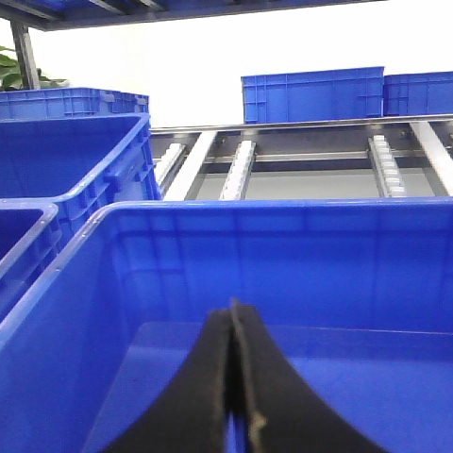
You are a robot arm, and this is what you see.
1. Would lining up on the blue box @ [301, 218] mean heading right?
yes
2. Distance the end effector must still advance to draw level with the blue box @ [301, 218] (cm)? Reply in plain English.
The forward distance from the fingertips along the tool axis to the blue box @ [301, 218] is 33.1 cm.
